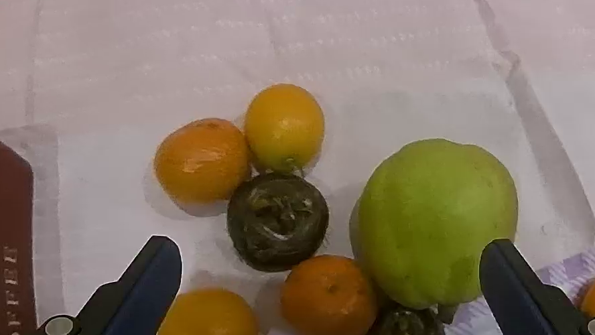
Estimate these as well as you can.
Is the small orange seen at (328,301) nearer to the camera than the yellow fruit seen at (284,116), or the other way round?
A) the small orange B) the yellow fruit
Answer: A)
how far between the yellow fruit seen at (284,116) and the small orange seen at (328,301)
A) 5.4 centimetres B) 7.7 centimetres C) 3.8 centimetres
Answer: B)
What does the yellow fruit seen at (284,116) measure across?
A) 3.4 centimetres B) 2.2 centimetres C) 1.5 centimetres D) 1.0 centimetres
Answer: A)
